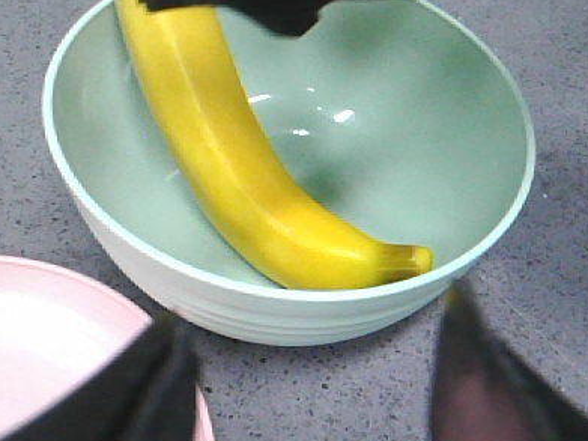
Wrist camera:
<question>Can you tell me which is farther away, the point at (142, 155) or the point at (367, 274)?</question>
<answer>the point at (142, 155)</answer>
<question>which of the point at (528, 100) and the point at (328, 164) does the camera see from farther away</question>
<answer>the point at (528, 100)</answer>
<question>Could you estimate how far the point at (244, 246) is from the camera? Answer in mm.</question>
<answer>325 mm</answer>
<question>distance camera the point at (519, 291)
Answer in mm.</question>
<answer>367 mm</answer>
<question>Say the depth of the point at (354, 413). Answer in mm.</question>
<answer>316 mm</answer>
<question>Measure the straight-line distance from the point at (244, 246) to the point at (519, 291). Answer in mm.</question>
<answer>144 mm</answer>
